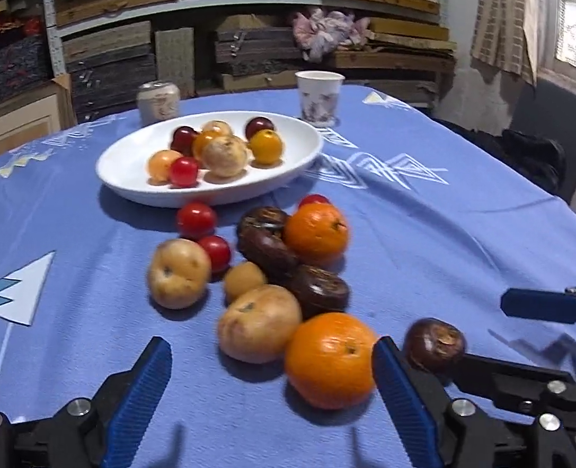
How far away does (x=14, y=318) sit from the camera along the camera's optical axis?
0.181 m

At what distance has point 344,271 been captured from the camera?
0.771ft

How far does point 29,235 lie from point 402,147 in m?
0.491

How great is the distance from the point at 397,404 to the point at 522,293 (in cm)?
13.4

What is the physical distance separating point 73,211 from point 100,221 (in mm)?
54

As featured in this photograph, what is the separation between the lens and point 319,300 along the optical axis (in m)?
0.179

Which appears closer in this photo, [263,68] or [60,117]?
[60,117]

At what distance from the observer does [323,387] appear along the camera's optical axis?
134mm

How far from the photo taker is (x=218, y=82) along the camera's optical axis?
138.4 centimetres

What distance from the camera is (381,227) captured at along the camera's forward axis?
0.911ft

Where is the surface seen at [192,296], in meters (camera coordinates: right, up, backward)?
(-0.058, -0.038, -0.192)

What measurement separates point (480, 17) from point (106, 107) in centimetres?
183.8

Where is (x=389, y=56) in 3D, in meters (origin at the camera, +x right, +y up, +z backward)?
(0.484, 0.845, -1.332)

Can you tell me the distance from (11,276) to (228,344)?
23.2cm

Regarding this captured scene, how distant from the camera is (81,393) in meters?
0.143

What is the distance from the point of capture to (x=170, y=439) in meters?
0.130

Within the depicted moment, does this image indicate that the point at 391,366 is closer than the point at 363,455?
Yes

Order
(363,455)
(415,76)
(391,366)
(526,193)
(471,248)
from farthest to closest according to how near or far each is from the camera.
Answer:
(415,76) → (526,193) → (471,248) → (363,455) → (391,366)

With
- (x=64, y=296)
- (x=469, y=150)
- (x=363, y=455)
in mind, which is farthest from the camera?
(x=469, y=150)

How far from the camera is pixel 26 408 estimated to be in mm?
127

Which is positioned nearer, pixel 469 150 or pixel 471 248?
pixel 471 248

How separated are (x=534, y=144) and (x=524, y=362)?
3.479 feet

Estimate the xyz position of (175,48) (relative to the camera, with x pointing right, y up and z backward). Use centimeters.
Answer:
(-47.0, 81.2, -118.7)
